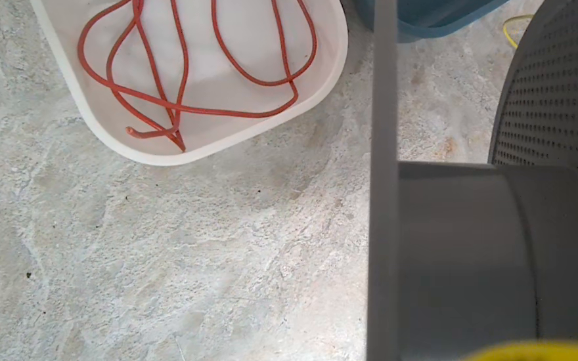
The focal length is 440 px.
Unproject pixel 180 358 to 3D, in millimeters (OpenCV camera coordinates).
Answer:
(-72, 115, 341)

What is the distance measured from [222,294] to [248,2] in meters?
0.201

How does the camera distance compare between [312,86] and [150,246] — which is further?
[150,246]

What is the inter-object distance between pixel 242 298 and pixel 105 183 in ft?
0.399

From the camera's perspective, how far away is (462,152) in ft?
1.147

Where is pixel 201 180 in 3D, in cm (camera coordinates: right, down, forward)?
(-6.0, -0.2, 33.7)

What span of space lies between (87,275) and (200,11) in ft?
0.614

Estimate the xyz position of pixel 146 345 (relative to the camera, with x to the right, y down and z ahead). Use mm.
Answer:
(-93, 105, 339)

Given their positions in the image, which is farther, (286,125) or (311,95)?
(286,125)

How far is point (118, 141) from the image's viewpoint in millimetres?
271

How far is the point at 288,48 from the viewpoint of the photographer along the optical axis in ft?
1.095

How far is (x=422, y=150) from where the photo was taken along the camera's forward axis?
0.347 metres

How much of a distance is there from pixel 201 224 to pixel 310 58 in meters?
0.137

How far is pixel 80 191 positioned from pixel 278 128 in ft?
0.452

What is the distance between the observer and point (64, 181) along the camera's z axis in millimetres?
332

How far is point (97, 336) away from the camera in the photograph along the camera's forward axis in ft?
1.106

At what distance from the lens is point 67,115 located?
0.331 m

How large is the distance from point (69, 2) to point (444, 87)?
274 mm

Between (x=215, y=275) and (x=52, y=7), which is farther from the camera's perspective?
(x=215, y=275)

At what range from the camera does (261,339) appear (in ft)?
1.129

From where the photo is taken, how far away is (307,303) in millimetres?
345
